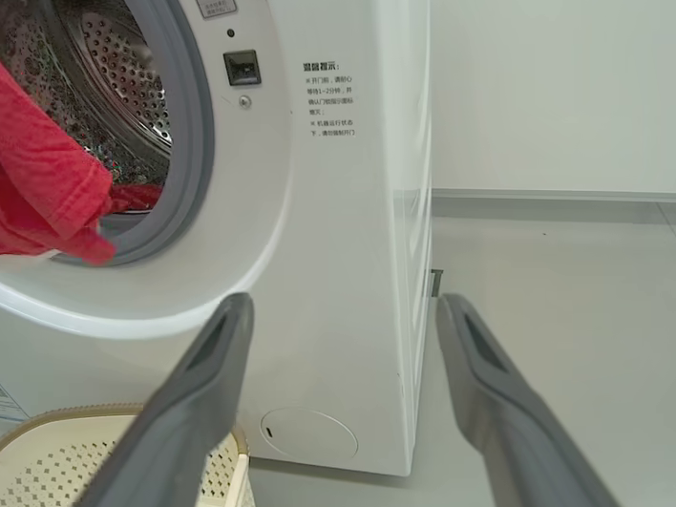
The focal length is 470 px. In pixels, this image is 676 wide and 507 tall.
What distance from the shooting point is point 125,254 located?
415 millimetres

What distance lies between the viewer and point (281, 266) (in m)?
0.37

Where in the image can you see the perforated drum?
(116, 65)

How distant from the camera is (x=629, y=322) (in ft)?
2.32

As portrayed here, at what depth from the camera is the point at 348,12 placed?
0.27m

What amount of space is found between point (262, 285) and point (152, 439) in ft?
1.03

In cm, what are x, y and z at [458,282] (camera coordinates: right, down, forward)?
(21.0, 4.9, 82.9)

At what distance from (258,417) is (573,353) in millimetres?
458

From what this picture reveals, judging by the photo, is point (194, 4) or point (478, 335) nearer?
point (478, 335)

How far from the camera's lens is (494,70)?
0.80 metres

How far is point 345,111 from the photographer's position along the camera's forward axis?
0.967 ft

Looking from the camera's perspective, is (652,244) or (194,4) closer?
(194,4)

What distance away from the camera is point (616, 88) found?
0.78 metres

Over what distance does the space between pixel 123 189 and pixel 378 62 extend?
1.031ft

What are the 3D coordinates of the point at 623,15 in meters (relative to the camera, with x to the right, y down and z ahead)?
(0.412, -0.344, 0.718)

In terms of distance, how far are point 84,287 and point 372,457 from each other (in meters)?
0.35

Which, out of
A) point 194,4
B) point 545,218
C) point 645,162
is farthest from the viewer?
point 545,218

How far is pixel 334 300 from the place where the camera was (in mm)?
381

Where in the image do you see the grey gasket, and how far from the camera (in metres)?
(188, 114), 0.329 metres
